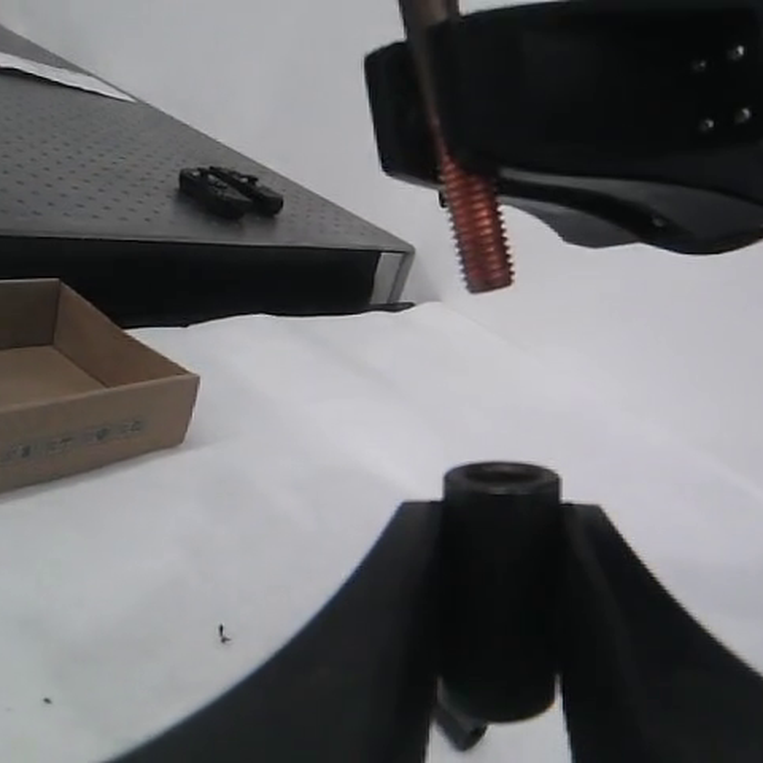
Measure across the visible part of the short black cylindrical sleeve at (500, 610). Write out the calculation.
Real size ≈ 3.5 cm
Endpoints: (500, 461), (500, 722)
Size in the image = 722 − 461 = 261 px
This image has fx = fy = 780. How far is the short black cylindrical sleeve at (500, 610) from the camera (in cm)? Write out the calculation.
Depth = focal length × real size / size in the image = 780 × 3.5 / 261 = 10.5 cm
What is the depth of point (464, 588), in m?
0.107
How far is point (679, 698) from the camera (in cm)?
6.9
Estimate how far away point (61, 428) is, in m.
0.419
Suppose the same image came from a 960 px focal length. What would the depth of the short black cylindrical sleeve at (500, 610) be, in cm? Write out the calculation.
Depth = focal length × real size / size in the image = 960 × 3.5 / 261 = 12.9 cm
